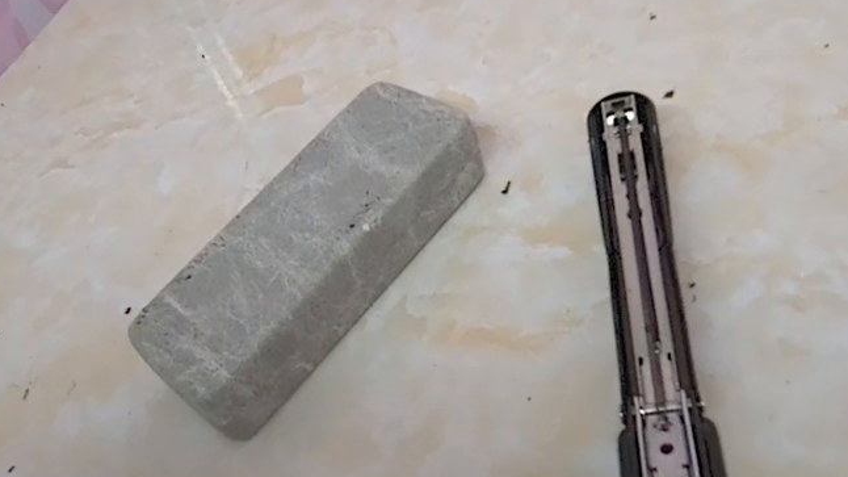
Estimate the grey block at pixel <264, 300>'s real width, not how big it looks in the image. Answer in m. A rough figure will do. Leave out the unit.
0.07
How far away from the viewer does the grey block at pixel <264, 300> sit in m? A rough figure will do. Leave out the unit.
0.35
